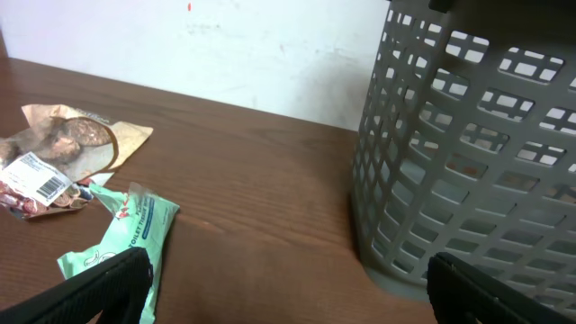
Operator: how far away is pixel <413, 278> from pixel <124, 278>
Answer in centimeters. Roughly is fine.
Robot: 26 centimeters
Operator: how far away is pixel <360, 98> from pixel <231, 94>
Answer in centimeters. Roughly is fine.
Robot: 27 centimeters
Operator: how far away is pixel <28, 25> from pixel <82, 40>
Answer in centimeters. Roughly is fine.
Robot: 10 centimeters
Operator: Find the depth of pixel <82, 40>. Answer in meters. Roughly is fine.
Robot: 0.56 meters
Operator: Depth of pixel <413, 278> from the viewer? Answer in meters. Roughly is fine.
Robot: 0.27 meters
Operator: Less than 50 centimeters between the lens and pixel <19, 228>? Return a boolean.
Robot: true
